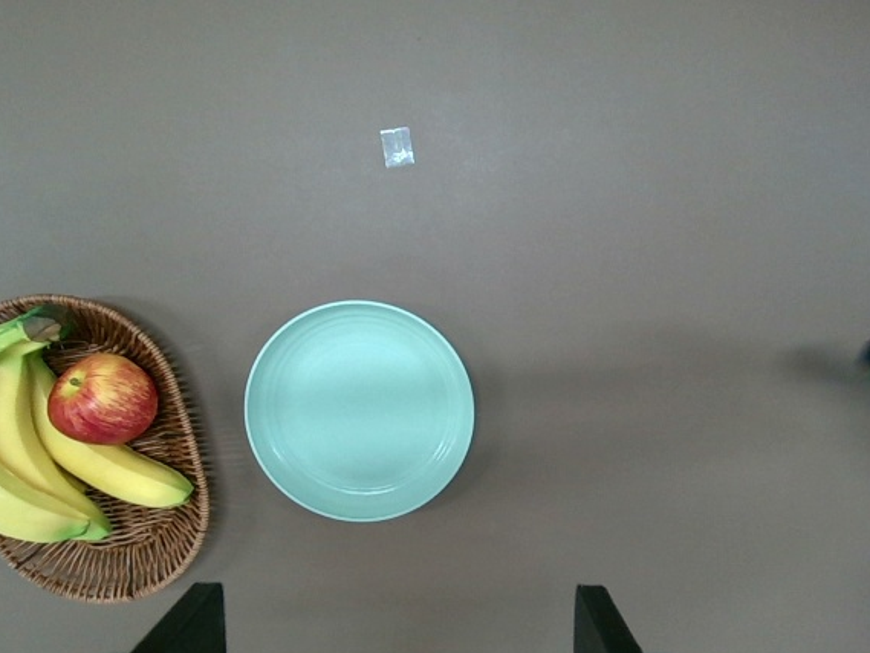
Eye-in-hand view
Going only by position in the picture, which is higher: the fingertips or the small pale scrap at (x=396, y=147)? the small pale scrap at (x=396, y=147)
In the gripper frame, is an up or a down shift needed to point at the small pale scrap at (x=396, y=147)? up
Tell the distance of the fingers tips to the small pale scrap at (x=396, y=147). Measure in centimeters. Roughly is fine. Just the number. 41
